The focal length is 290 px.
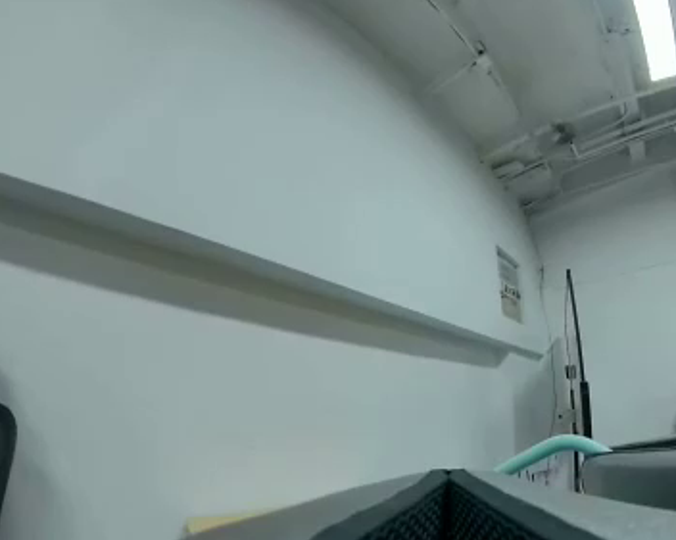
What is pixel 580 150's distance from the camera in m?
1.906

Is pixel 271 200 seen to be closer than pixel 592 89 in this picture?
Yes

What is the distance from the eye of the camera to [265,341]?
983 millimetres

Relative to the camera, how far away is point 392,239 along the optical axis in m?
1.264

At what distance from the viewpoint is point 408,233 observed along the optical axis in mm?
1340

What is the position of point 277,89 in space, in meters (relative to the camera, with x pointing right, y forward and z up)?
(-0.264, 1.128, 0.695)

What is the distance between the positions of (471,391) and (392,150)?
1.437 m

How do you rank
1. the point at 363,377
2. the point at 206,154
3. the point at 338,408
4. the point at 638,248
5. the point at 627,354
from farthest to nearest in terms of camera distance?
the point at 638,248
the point at 627,354
the point at 363,377
the point at 338,408
the point at 206,154

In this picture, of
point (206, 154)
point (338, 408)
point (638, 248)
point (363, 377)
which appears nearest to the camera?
point (206, 154)

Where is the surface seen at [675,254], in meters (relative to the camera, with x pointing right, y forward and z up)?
(2.641, 1.352, 0.305)

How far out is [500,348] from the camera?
1.793 m

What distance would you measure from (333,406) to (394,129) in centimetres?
139.4

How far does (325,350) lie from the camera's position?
1.090 meters

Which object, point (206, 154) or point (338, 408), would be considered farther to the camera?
point (338, 408)

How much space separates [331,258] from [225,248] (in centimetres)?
34.6

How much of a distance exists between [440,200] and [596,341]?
6.029 feet

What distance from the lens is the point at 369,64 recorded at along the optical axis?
1585 mm

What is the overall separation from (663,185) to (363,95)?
2659mm

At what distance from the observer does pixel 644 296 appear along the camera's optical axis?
149.4 cm

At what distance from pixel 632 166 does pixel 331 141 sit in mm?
2770

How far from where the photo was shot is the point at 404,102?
1683 millimetres

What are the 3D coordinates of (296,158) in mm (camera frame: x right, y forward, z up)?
(-158, 1092, 399)

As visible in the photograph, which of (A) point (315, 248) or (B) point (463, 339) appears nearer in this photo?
(A) point (315, 248)
